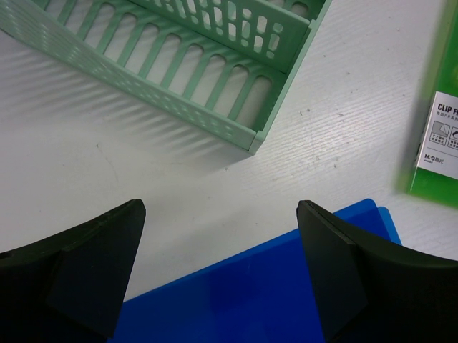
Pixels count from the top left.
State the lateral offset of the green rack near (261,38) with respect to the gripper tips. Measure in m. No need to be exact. Right: 0.03 metres.
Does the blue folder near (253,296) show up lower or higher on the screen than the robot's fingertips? Lower.
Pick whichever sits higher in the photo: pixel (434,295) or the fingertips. The fingertips.
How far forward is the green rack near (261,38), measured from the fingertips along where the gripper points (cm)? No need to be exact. Approx. 15 centimetres.
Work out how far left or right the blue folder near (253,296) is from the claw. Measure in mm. Right: 26 millimetres.
